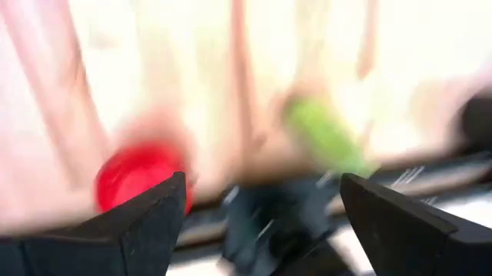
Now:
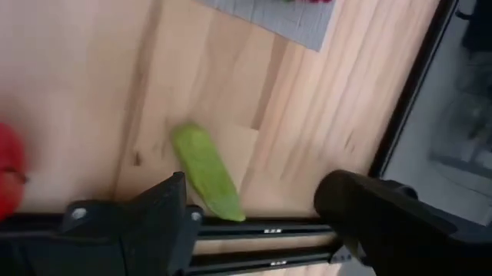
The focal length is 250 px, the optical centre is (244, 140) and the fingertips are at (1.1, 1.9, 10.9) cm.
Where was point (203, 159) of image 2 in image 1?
[319, 125]
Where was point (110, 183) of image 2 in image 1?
[243, 169]
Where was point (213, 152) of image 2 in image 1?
[330, 116]
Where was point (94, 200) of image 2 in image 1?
[237, 186]
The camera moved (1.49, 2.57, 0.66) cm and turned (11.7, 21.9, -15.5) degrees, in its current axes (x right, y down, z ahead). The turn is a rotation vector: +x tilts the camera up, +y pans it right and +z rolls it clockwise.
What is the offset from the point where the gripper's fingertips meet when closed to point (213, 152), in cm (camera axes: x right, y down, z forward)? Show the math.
Same point in image 1: (330, 116)
Lens distortion: small
Without the rotation = (330, 116) rotated by (-11.7, -21.9, 15.5) degrees = (229, 177)
Parallax in y = 177 - 152 = 25 px
Pixels from centre = 177 - 140 = 37 px
Depth = (focal length * move down - pixels from centre * move ahead) / parallax = (250 * 2.57 - 37 * 0.66) / 25 = (642.5 - 24.42) / 25 = 618.08 / 25 = 24.7 cm
Right of the camera = (x - centre x) * depth / focal length = (213 - 244) * 24.7 / 250 = -3.1 cm
Down from the camera = (y - centre y) * depth / focal length = (152 - 140) * 24.7 / 250 = 1.2 cm
Offset = (right, down, depth) - fingertips = (-3.1, 1.2, 24.7) - (1.1, 1.9, 10.9) = (-4.2, -0.7, 13.8) cm
Between the fingers? no
